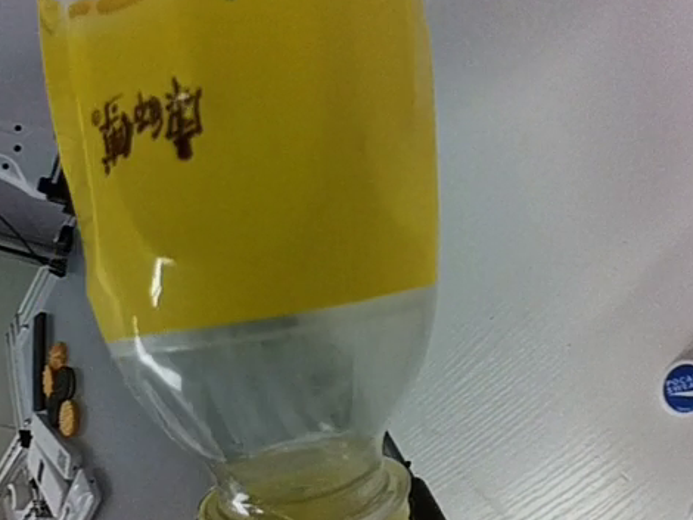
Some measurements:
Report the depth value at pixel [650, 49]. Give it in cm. around 26.8 centimeters
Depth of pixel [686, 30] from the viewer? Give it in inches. around 10.0 inches
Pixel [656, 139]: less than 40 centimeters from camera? yes
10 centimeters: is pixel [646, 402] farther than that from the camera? yes
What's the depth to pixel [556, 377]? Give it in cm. around 26.9 centimeters
